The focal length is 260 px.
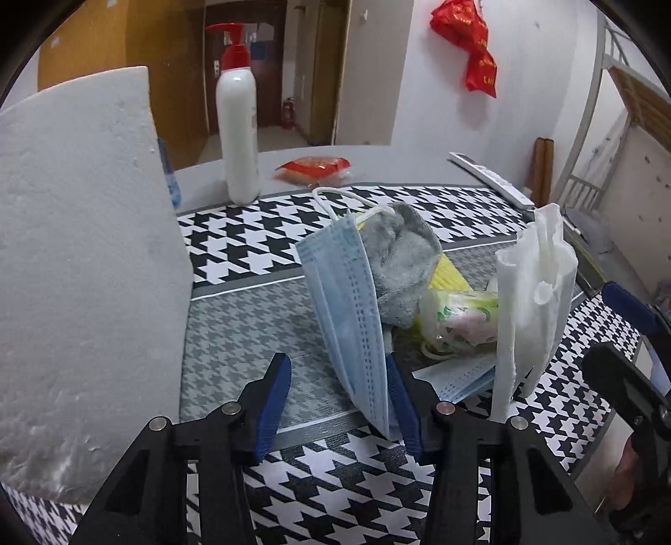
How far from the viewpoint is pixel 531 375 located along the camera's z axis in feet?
0.359

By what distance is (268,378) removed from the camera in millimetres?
95

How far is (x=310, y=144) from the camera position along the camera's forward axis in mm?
2468

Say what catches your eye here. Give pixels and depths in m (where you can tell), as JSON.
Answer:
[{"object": "red packet", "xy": [313, 165], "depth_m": 0.280}, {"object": "blue face mask", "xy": [350, 310], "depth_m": 0.115}, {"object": "big white foam block", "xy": [80, 272]}, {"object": "pump bottle", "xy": [237, 138], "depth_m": 0.196}, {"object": "white paper towel", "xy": [533, 293], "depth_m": 0.078}, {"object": "small tissue pack", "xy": [461, 318], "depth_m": 0.117}]

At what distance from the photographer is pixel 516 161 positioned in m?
1.452

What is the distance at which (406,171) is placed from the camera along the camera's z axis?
34.8 centimetres

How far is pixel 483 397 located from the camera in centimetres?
13.7

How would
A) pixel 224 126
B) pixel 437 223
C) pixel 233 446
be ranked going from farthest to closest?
1. pixel 437 223
2. pixel 224 126
3. pixel 233 446

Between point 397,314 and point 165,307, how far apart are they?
133 millimetres

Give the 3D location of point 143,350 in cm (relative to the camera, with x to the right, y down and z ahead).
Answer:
(-9.1, 2.7, 9.4)

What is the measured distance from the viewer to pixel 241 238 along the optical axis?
0.218 meters

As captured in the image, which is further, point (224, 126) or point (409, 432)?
point (224, 126)

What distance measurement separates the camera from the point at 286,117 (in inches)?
111.66

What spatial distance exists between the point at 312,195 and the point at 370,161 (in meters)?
0.147

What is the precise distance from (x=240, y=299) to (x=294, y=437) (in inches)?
3.99

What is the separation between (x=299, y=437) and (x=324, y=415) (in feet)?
0.060

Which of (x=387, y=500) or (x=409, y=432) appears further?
(x=387, y=500)

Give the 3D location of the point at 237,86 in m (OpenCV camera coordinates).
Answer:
(-0.089, -0.182, 0.162)
